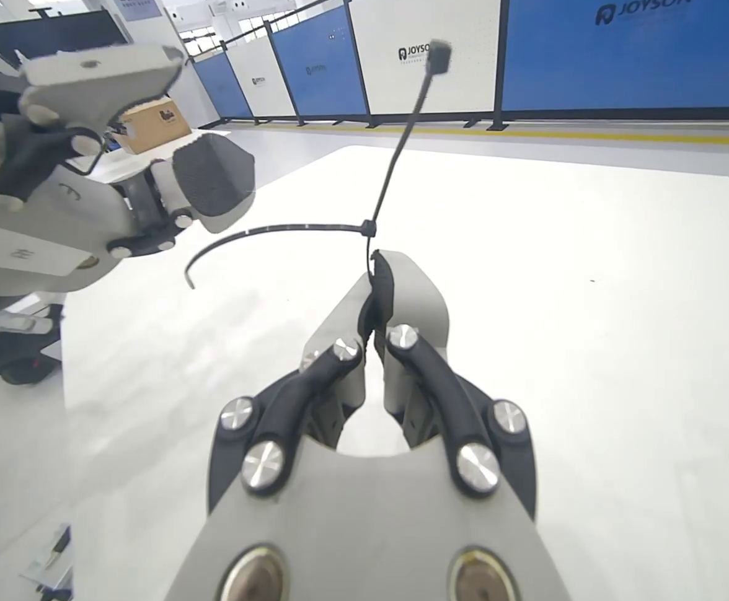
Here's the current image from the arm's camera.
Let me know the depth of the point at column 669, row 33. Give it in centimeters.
Relative to the camera, the point at column 669, row 33 sits at a depth of 109.6 cm.
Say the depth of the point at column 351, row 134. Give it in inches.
In camera coordinates, the point at column 351, row 134 has a depth of 103.9 in.
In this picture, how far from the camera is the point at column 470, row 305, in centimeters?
From the viewpoint of this photo, the point at column 470, row 305 is 23.7 cm away.
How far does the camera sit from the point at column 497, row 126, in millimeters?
The distance between the lens and the point at column 497, row 126 is 1982 mm.
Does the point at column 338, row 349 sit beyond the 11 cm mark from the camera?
nope
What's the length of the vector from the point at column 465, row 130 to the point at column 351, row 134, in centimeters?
The estimated distance from the point at column 351, row 134 to the point at column 465, row 130 is 115.6 cm.
